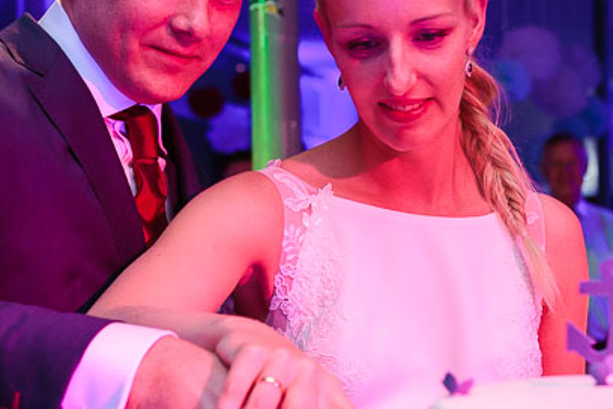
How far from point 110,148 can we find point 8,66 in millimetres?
152

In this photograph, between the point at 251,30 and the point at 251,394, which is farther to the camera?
the point at 251,30

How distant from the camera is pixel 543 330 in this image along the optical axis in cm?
167

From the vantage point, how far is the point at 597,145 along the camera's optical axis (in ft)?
35.2

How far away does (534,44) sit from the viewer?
19.3 feet

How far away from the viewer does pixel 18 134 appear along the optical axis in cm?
147

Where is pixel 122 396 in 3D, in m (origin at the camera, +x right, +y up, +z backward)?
(-0.14, -0.15, -0.98)

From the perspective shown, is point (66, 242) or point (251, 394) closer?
point (251, 394)

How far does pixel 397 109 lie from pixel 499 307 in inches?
11.7

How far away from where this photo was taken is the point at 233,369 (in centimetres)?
92

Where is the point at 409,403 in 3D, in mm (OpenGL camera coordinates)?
(124, -239, -1487)

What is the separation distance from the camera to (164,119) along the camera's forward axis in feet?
5.74

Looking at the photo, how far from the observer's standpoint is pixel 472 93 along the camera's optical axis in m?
1.71

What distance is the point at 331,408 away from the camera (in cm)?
96

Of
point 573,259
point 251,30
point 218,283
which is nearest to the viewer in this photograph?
point 218,283

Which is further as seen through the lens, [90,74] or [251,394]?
[90,74]

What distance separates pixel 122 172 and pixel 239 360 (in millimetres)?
677

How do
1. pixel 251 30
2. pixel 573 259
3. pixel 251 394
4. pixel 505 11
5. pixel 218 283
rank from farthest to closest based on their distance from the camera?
pixel 505 11 → pixel 251 30 → pixel 573 259 → pixel 218 283 → pixel 251 394

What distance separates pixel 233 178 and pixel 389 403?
35 cm

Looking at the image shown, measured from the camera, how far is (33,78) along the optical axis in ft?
5.04

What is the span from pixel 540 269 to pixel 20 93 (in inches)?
27.1

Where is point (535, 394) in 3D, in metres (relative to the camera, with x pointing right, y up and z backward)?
(0.17, -0.14, -0.90)

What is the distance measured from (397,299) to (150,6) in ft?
1.54
